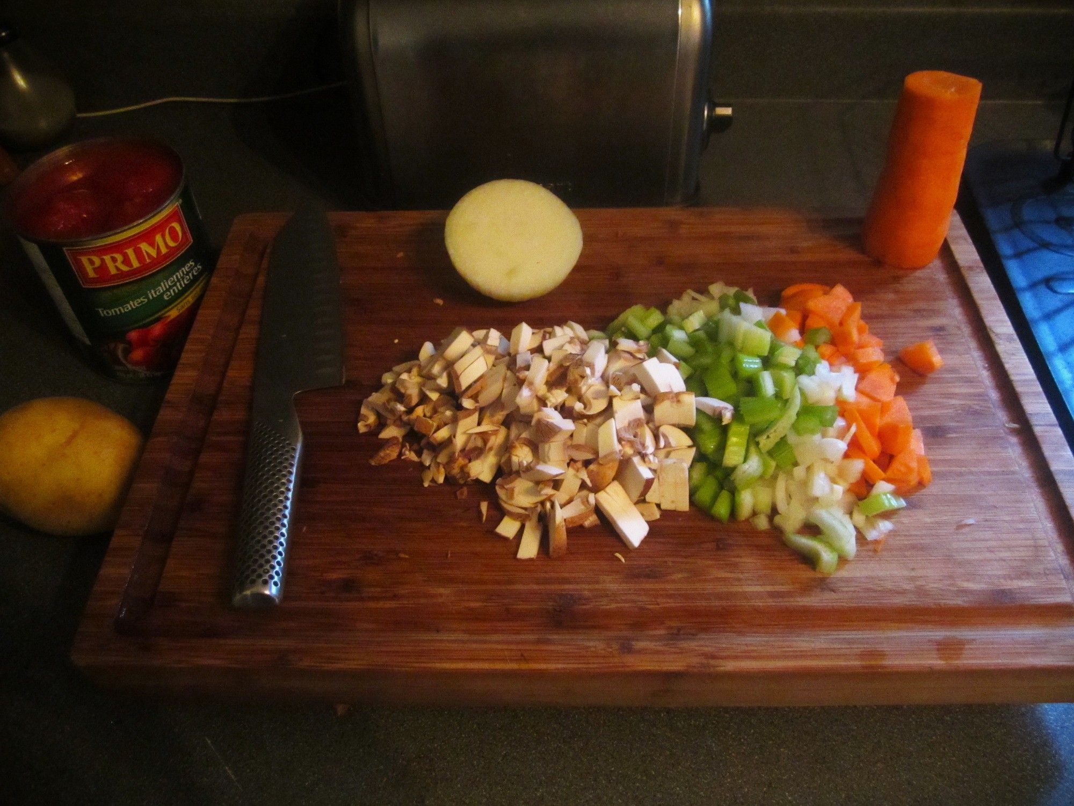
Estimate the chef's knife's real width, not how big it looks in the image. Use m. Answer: 0.047 metres
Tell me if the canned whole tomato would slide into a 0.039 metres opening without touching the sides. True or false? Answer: false
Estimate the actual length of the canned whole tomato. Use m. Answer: 0.138 metres
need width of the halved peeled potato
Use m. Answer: 0.081 metres
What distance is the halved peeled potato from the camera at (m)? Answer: 0.694 metres
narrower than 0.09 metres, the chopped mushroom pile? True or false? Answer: false
